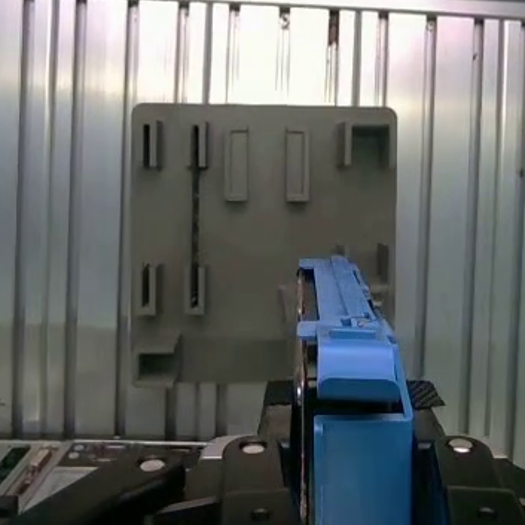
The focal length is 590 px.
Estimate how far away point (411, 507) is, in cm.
12.2
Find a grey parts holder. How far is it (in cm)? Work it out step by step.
Position in the image: (243, 189)
Edge pixels: (263, 106), (263, 379)
Apparent size = 379 - 106 = 273 px
Physical size ≈ 21.6 cm
Depth = focal length * physical size / apparent size = 590 * 21.6 / 273 = 46.7 cm
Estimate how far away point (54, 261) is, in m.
0.462
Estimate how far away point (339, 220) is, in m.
0.466
